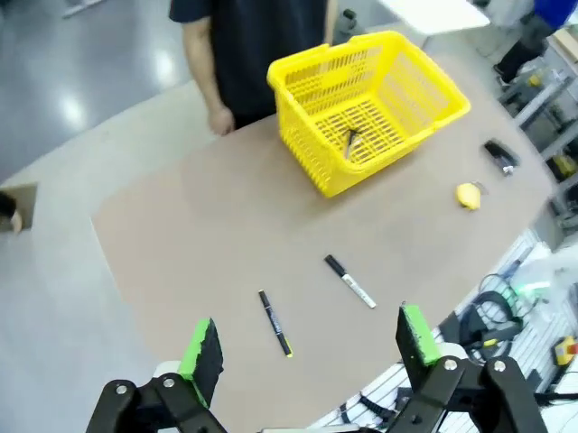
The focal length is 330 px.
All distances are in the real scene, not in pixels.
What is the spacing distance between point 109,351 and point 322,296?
1.19 m

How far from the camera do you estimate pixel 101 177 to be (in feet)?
5.13

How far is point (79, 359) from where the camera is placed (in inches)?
47.95

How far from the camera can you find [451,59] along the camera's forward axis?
0.93 meters

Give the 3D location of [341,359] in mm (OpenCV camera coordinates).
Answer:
(102, 262, 565)

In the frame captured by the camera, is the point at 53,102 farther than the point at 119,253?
Yes

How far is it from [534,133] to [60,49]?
13.053 ft

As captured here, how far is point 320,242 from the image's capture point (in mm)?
641

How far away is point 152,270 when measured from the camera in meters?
0.58

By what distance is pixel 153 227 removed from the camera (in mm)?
609

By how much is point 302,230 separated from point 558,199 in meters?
2.31

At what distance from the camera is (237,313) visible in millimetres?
573

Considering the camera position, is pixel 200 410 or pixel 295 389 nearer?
pixel 200 410

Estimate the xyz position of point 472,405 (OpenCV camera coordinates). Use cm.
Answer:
(6.3, 6.3, 8.5)

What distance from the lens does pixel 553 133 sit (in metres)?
2.19

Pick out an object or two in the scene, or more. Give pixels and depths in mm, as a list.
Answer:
- pen [275,321]: 571 mm

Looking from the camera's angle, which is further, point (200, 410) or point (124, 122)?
point (124, 122)

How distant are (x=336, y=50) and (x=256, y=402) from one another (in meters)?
0.68
